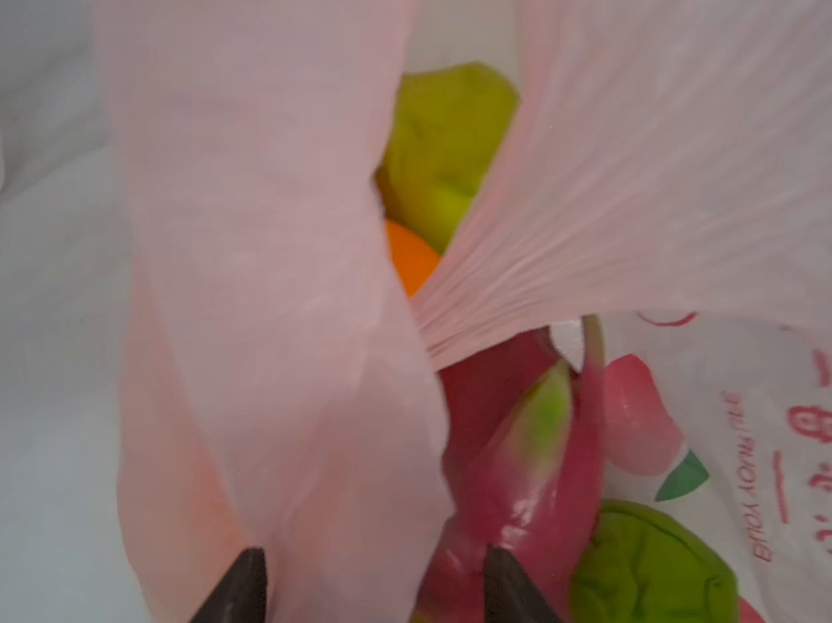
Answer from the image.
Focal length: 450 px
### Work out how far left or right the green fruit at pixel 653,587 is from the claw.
The lateral offset of the green fruit at pixel 653,587 from the gripper fingertips is 9.9 centimeters right.

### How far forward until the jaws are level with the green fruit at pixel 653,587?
For the fingertips to be even with the green fruit at pixel 653,587, the arm must advance 3.9 centimeters.

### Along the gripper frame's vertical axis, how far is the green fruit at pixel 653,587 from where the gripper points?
The gripper's vertical error to the green fruit at pixel 653,587, expressed in its own frame, is 6.1 centimeters down.

